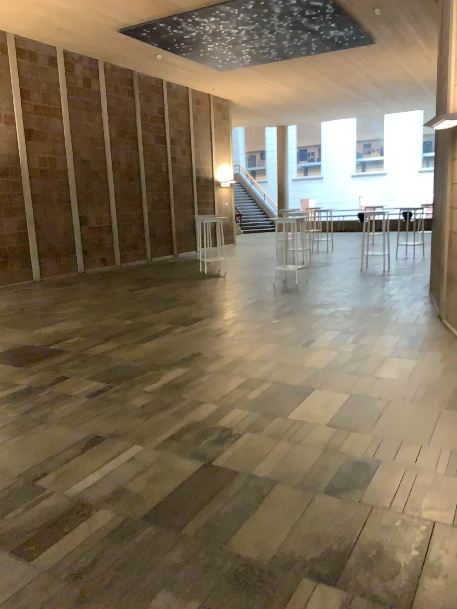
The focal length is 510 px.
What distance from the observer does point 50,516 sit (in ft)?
8.13

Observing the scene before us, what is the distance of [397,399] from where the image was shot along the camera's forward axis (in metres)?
3.74

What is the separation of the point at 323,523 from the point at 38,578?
1.27m

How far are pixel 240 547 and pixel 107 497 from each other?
0.80 metres

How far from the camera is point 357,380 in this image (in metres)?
4.16

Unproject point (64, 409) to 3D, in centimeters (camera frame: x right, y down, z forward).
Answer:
(-123, 79, 376)

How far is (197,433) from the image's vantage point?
10.9ft

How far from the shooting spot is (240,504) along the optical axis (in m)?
2.53

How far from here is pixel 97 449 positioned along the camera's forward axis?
10.3ft

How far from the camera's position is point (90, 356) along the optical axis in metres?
4.92

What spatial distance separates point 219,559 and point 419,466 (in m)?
1.30

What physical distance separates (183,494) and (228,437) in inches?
26.7

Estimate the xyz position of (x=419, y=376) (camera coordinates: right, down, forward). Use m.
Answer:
(1.57, 0.61, 4.19)

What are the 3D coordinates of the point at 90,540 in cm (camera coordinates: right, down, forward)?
(-63, 108, 229)

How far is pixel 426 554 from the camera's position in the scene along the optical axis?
6.99ft

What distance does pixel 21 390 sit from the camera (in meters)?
4.15

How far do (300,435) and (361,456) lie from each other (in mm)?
437
